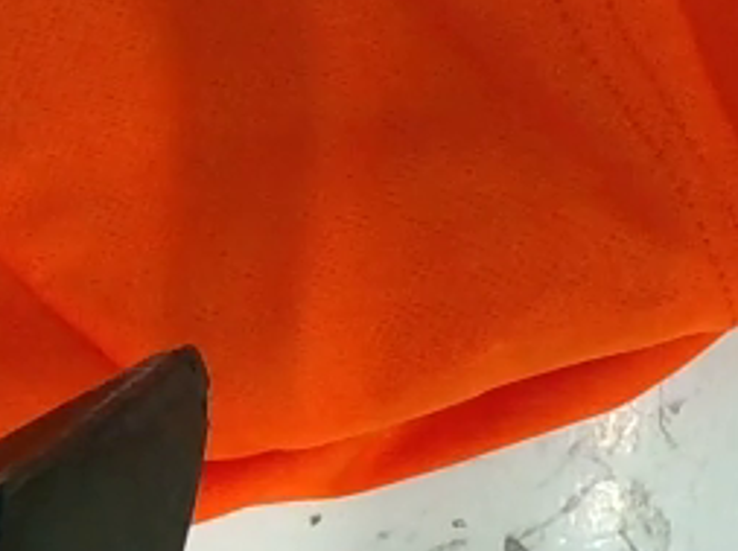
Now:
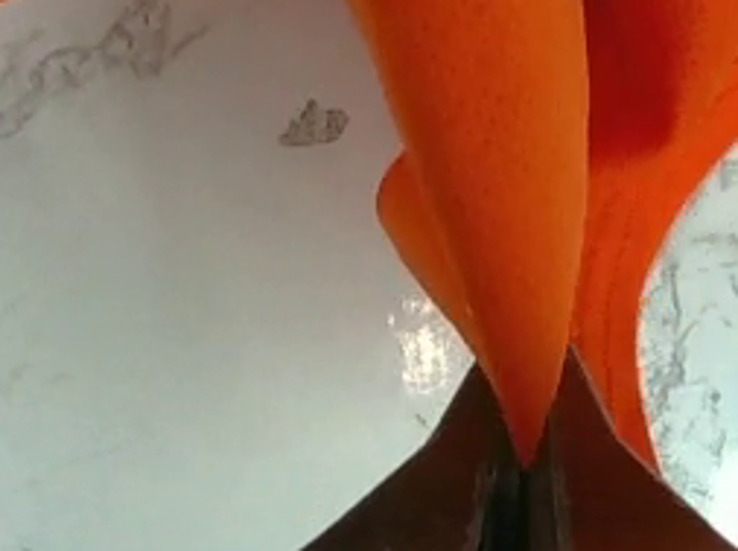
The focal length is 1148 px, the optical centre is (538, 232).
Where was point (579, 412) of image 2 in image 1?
on the gripper
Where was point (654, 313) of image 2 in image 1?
out of view
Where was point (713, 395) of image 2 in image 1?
out of view
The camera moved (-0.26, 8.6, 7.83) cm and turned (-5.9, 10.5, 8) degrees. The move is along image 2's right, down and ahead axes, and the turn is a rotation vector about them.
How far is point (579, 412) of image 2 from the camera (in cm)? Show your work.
Same point in image 1: it moves with the camera, so can't triangulate
Depth by eye ~ 11.5 cm
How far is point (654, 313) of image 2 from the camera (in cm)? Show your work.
Same point in image 1: out of view, so can't triangulate
Depth by eye ~ 22.6 cm
